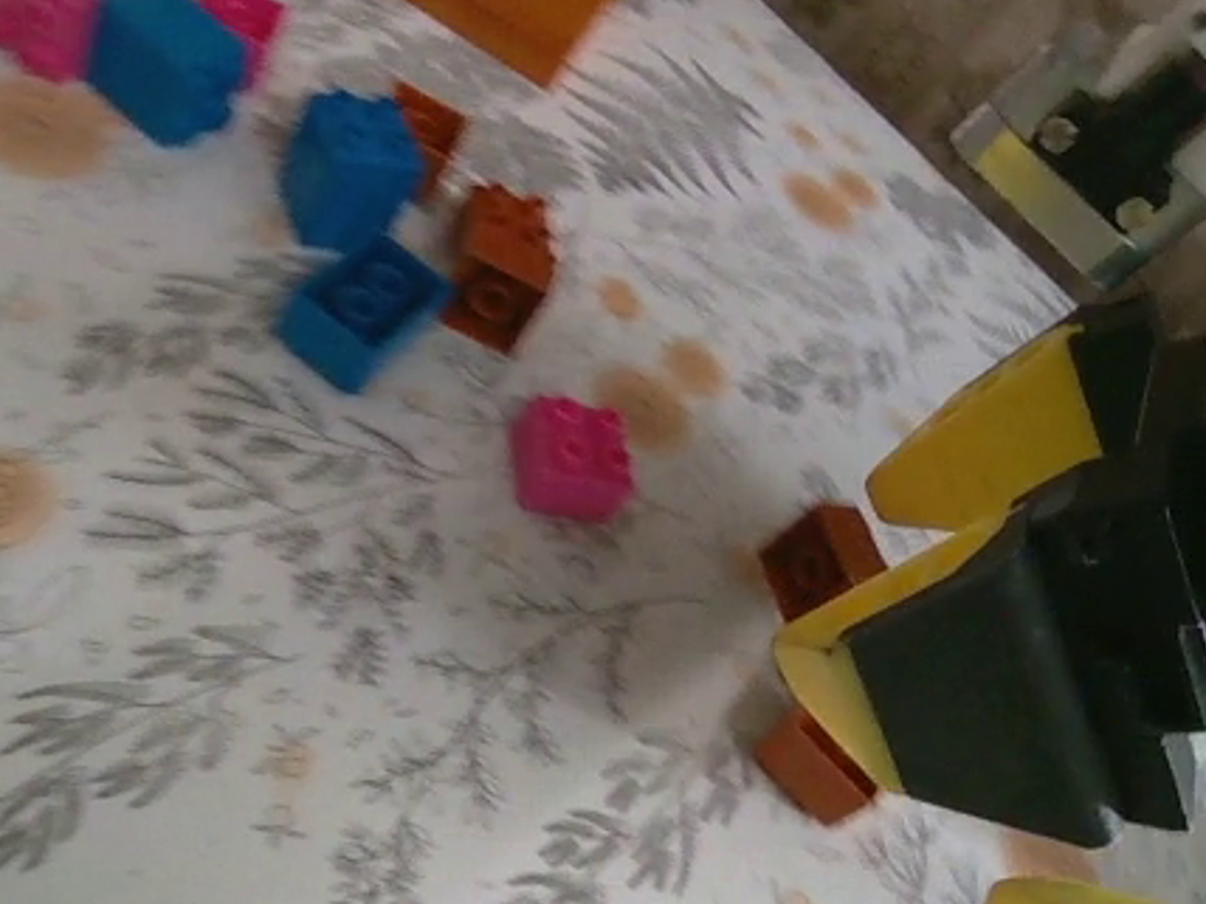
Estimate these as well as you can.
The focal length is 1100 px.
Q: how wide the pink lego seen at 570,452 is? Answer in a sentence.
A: For the pink lego seen at 570,452, the width is 3.5 cm.
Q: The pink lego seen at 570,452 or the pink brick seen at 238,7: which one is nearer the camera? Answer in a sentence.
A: Between the pink lego seen at 570,452 and the pink brick seen at 238,7, the one that comes first in depth is the pink lego.
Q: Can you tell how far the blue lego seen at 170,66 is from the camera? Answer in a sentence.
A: The blue lego seen at 170,66 has a depth from the camera of 34.1 cm.
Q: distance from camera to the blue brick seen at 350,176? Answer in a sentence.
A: Measured from the camera, the blue brick seen at 350,176 is 34.3 cm away.
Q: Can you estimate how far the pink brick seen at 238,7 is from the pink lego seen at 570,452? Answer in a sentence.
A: The Euclidean distance from the pink lego seen at 570,452 to the pink brick seen at 238,7 measures 20.2 cm.
